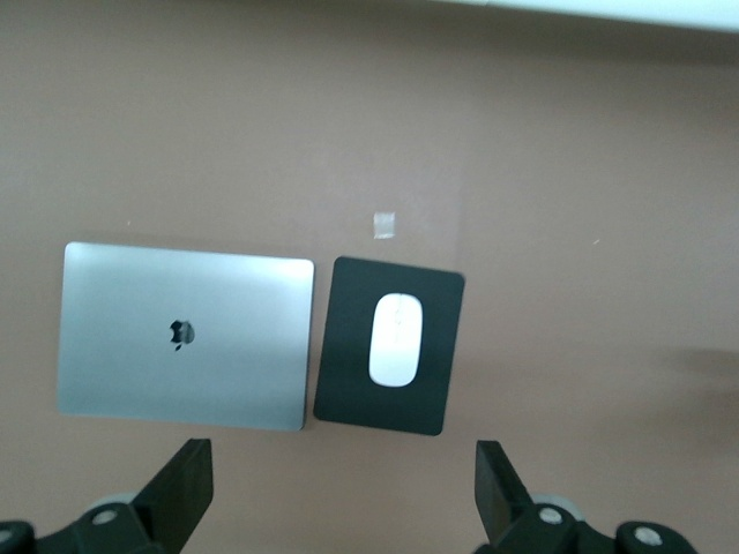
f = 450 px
Would nudging the camera rightward bring the laptop closer to the middle of the view? no
Would the laptop take up less room on the table than the white mouse? no
Using pixel coordinates with the origin at the top-left corner, does the white mouse have a larger x value than the laptop? yes
Answer true or false: the laptop would be the longer one if set beside the white mouse. true
